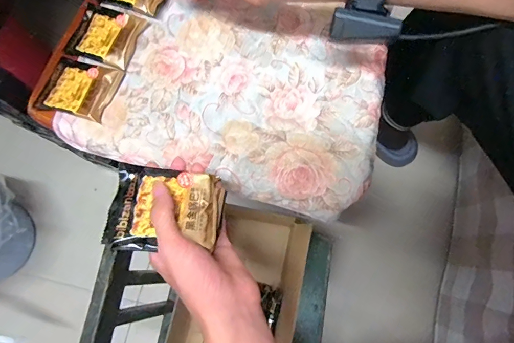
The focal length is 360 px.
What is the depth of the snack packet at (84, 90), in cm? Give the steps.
Edge pixels: (33, 107), (125, 73)
Real size ~ 12.3 cm
Size in pixels = sqrt((125 - 33)**2 + (107 - 73)**2) = 98 px
Depth = focal length * real size / size in pixels = 360 * 12.3 / 98 = 45.2 cm
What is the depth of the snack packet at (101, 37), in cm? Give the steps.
Edge pixels: (74, 31), (135, 48)
Real size ~ 8.4 cm
Size in pixels = sqrt((135 - 74)**2 + (48 - 31)**2) = 63 px
Depth = focal length * real size / size in pixels = 360 * 8.4 / 63 = 48.0 cm
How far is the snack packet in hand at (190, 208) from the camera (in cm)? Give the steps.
Edge pixels: (109, 207), (224, 207)
Real size ~ 10.6 cm
Size in pixels = 224 - 109 = 115 px
Depth = focal length * real size / size in pixels = 360 * 10.6 / 115 = 33.2 cm
